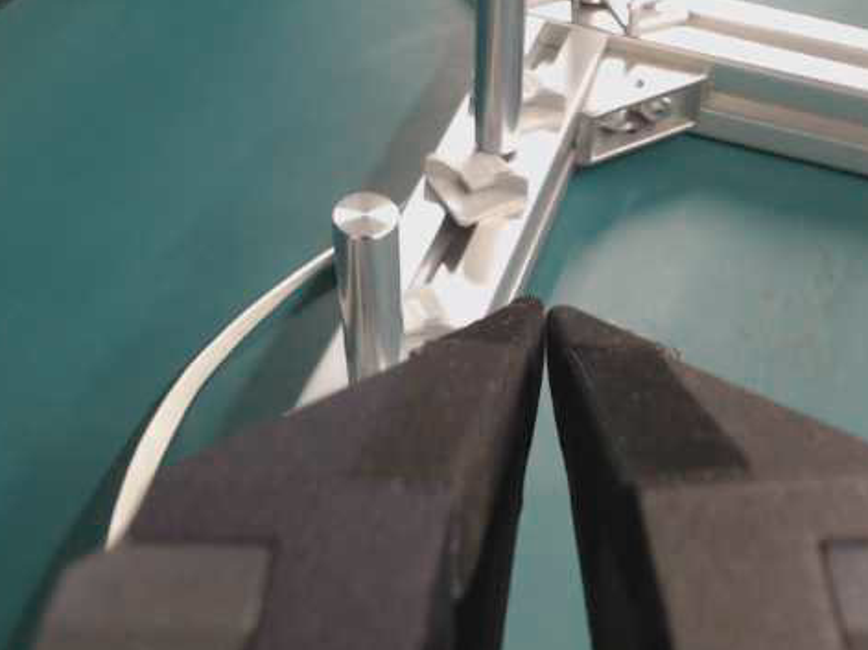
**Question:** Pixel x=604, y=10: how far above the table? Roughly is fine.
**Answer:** 3 cm

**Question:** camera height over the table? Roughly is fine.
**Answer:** 23 cm

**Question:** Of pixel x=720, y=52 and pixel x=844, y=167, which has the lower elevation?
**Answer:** Pixel x=844, y=167

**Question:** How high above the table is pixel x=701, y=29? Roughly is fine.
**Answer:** 3 cm

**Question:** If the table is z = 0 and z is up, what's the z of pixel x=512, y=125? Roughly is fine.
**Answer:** 4 cm

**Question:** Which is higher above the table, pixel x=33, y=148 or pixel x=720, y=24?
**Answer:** Pixel x=720, y=24

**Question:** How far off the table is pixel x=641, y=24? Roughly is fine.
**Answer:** 3 cm

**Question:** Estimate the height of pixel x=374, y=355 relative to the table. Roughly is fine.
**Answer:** 5 cm

